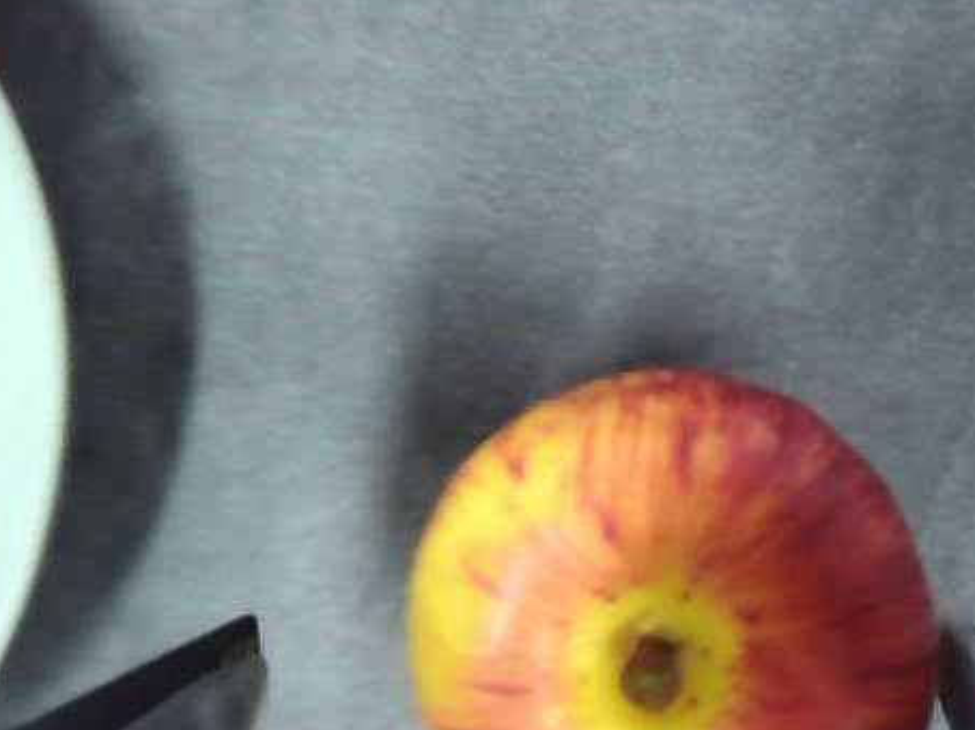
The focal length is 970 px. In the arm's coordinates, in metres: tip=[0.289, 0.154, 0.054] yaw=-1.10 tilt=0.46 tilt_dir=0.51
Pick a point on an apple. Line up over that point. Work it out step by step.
Apple: at (668, 634)
Going straight down, the gripper lands at: (610, 645)
Error right in the picture ≈ 0.007 m
Error up in the picture ≈ 0.003 m
Picture right, in the arm's axes = (cos(yaw), sin(yaw)) = (cos(-1.10), sin(-1.10)) = (0.454, -0.891)
Picture up, in the arm's axes = (-sin(yaw), cos(yaw)) = (0.891, 0.454)
Move = error right * picture right + error up * picture up = 0.007 * (0.454, -0.891) + 0.003 * (0.891, 0.454) = (0.006, -0.005) m
New position = tip + move = (0.289, 0.154) + (0.006, -0.005) = (0.295, 0.149) m
Length of the move = sqrt(0.006^2 + (-0.005)^2) = 0.008 m
Lined up before the move (within 0.02 m)? 0.008 < 0.02, so yes
